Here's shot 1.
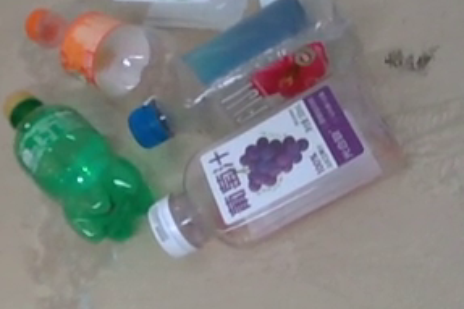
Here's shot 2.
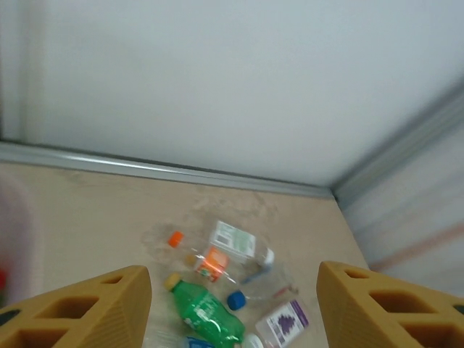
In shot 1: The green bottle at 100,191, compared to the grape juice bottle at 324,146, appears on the left side in the image.
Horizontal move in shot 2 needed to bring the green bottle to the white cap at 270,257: right.
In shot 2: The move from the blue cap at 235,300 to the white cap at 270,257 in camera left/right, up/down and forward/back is 76 mm right, 50 mm up and 99 mm forward.
